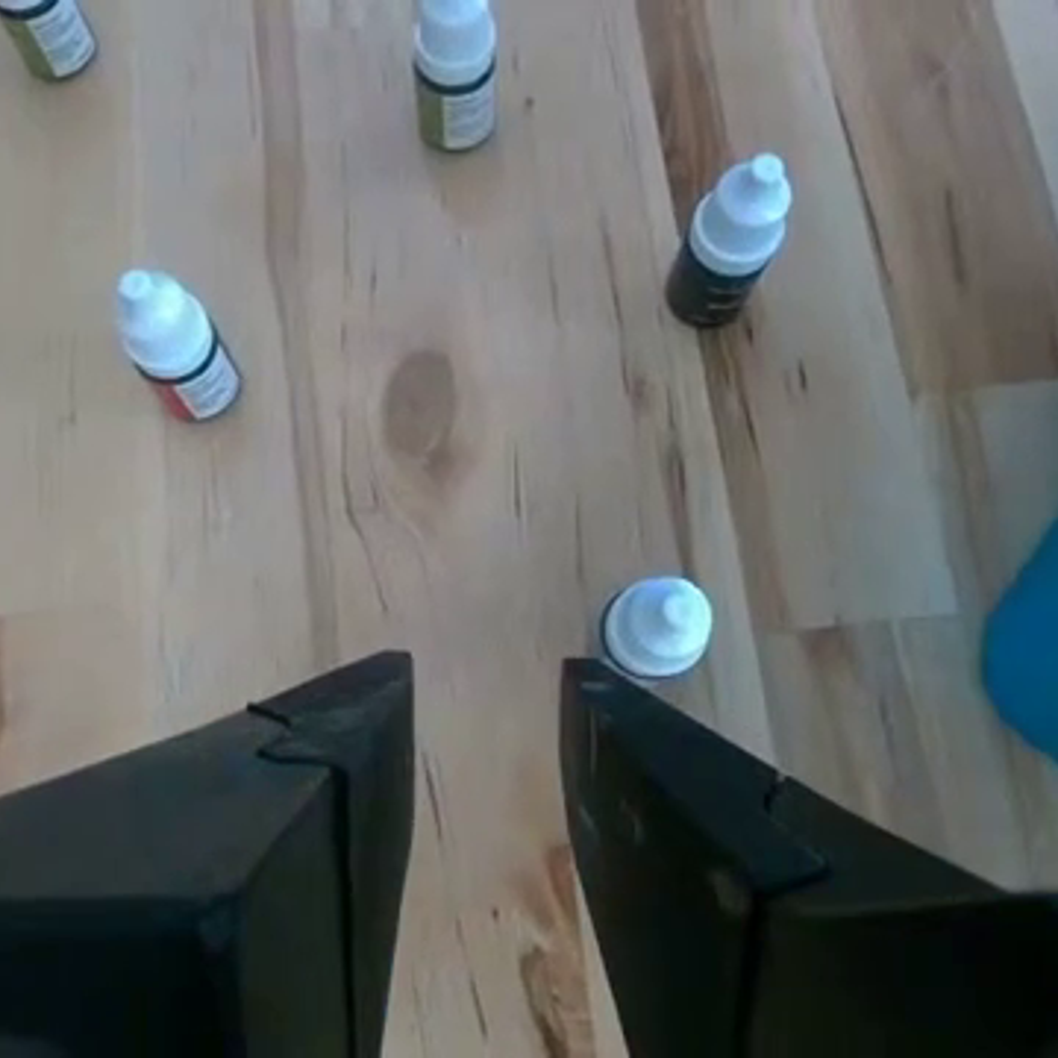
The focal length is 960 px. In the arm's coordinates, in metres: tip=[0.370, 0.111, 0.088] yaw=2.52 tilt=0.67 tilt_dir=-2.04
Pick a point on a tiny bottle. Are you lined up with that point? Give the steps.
Tiny bottle: pixel (462, 89)
Spot straight below the gripper: (511, 751)
Offset right in the picture ~ -0.006 m
Offset up in the picture ~ 0.143 m
Picture right, in the arm's axes = (cos(yaw), sin(yaw)) = (cos(2.52), sin(2.52)) = (-0.813, 0.582)
Picture up, in the arm's axes = (-sin(yaw), cos(yaw)) = (-0.582, -0.813)
Move = offset right * picture right + offset up * picture up = -0.006 * (-0.813, 0.582) + 0.143 * (-0.582, -0.813) = (-0.078, -0.120) m
Target = tip + move = (0.370, 0.111) + (-0.078, -0.120) = (0.292, -0.009) m
Distance to move = sqrt((-0.078)**2 + (-0.120)**2) = 0.143 m
Lined up (within 0.02 m)? 0.143 >= 0.02, so no
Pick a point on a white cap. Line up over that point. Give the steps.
White cap: pixel (736, 233)
Spot straight below the gripper: (511, 751)
Offset right in the picture ~ 0.047 m
Offset up in the picture ~ 0.096 m
Picture right, in the arm's axes = (cos(yaw), sin(yaw)) = (cos(2.52), sin(2.52)) = (-0.813, 0.582)
Picture up, in the arm's axes = (-sin(yaw), cos(yaw)) = (-0.582, -0.813)
Move = offset right * picture right + offset up * picture up = 0.047 * (-0.813, 0.582) + 0.096 * (-0.582, -0.813) = (-0.094, -0.051) m
Target = tip + move = (0.370, 0.111) + (-0.094, -0.051) = (0.276, 0.060) m
Distance to move = sqrt((-0.094)**2 + (-0.051)**2) = 0.107 m
Already lined up (within 0.02 m)? 0.107 >= 0.02, so no
